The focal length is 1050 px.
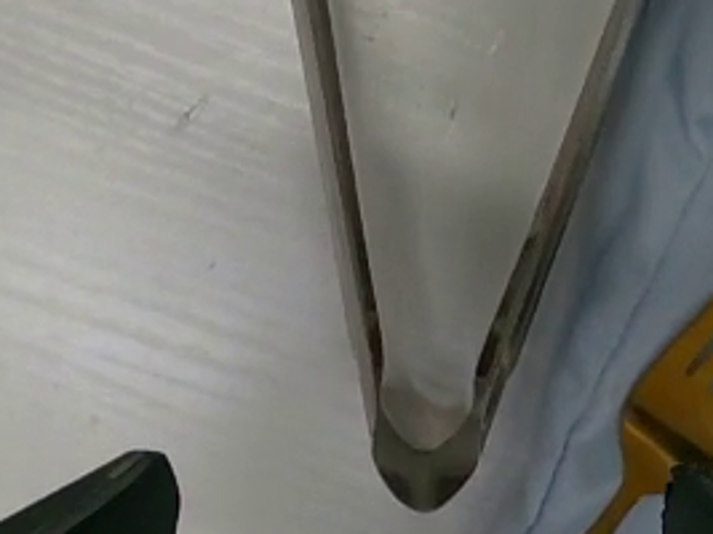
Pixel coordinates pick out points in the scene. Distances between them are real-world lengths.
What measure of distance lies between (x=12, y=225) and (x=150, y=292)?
3.0 centimetres

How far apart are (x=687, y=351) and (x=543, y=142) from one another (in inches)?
1.89

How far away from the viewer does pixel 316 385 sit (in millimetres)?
218

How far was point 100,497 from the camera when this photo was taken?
0.412ft

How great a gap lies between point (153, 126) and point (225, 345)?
4.6 centimetres

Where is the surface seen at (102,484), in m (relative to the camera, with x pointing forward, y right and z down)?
(0.133, -0.032, 0.027)

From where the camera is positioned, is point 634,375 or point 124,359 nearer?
point 634,375

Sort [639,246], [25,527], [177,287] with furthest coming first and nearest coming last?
1. [177,287]
2. [639,246]
3. [25,527]

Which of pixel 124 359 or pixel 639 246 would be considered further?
pixel 124 359

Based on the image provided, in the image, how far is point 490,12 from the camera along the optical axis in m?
0.193

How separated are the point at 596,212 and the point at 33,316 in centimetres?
11.6

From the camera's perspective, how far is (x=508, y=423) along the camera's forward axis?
0.704 ft

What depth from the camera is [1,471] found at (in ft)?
0.766

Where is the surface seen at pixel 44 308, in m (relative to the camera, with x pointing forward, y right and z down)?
(0.221, -0.063, 0.009)

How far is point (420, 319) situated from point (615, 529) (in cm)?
5.9

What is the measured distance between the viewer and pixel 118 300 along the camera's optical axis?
0.219m

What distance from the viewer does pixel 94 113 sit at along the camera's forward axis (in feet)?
0.683

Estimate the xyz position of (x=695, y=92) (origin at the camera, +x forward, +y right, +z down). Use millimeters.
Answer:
(180, 59, -30)

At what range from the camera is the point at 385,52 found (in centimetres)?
19.7

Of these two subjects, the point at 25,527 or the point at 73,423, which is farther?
the point at 73,423

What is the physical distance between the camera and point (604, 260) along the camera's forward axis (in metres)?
0.195

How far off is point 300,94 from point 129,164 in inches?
1.44

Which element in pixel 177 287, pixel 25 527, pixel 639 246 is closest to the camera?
pixel 25 527
